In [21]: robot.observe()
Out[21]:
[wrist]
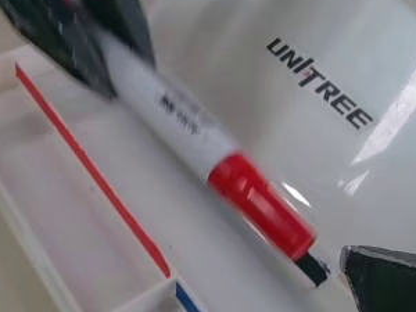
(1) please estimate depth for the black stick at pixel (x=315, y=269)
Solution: about 20.2cm
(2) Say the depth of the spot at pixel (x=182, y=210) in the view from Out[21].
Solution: about 22.4cm
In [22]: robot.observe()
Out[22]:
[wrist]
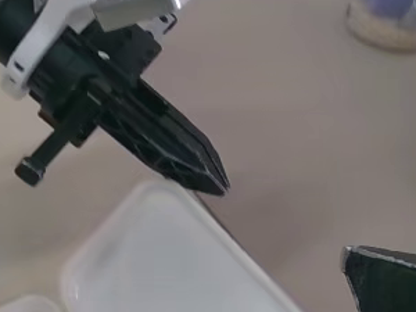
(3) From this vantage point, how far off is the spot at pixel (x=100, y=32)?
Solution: about 25.4cm
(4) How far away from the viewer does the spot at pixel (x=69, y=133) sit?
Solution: about 24.7cm
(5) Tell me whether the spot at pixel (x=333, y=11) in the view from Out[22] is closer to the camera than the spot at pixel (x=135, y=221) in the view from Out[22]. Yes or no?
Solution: no
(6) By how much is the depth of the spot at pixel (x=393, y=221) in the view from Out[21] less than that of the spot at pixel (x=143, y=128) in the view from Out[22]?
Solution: 3.9cm
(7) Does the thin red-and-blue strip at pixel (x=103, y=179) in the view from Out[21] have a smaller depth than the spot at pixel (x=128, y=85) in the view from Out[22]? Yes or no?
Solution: yes
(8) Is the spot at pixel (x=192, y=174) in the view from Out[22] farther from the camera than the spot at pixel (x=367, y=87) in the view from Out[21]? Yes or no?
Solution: yes
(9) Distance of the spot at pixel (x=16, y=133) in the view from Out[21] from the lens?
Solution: about 24.0cm
